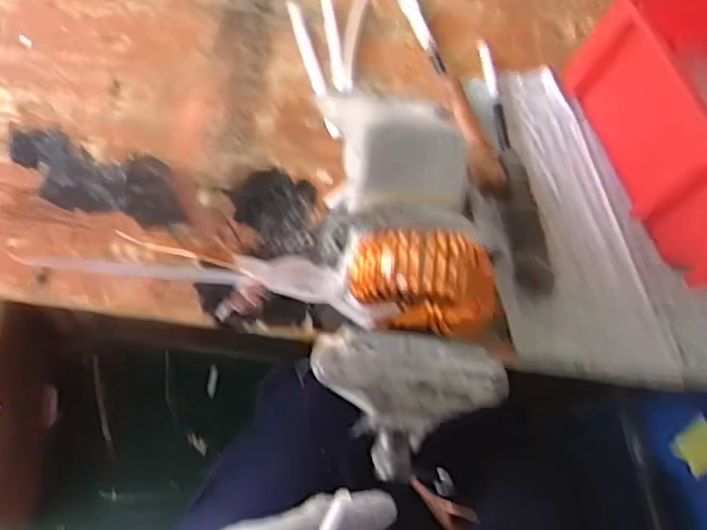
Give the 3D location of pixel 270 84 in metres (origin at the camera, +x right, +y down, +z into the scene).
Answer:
(-0.081, -0.172, 0.599)

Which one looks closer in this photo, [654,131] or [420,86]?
[654,131]

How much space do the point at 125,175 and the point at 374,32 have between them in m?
0.298

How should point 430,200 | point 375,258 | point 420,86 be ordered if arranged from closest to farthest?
1. point 375,258
2. point 430,200
3. point 420,86

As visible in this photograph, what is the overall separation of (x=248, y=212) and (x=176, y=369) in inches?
30.42

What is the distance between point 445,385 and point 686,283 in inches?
10.84

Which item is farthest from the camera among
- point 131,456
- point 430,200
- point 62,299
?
point 131,456

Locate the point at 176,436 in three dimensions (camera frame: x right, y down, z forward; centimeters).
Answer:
(-32.8, 31.2, 116.7)

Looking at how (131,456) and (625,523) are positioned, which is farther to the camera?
(131,456)

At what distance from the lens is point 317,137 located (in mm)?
585

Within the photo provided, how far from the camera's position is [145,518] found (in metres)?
1.110

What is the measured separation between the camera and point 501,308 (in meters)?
0.555

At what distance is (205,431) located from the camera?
3.829 ft

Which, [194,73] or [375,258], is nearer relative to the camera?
[375,258]

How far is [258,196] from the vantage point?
55.4 centimetres

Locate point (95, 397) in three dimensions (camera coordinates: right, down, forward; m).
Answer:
(-0.489, 0.250, 1.170)

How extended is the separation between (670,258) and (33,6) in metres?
0.627

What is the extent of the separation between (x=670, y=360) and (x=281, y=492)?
335 mm

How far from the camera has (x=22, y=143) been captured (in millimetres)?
533

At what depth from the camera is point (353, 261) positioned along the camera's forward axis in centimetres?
37.1

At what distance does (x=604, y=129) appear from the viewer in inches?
24.29

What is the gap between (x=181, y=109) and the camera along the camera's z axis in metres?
0.571

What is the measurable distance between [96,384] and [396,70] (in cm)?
86.1
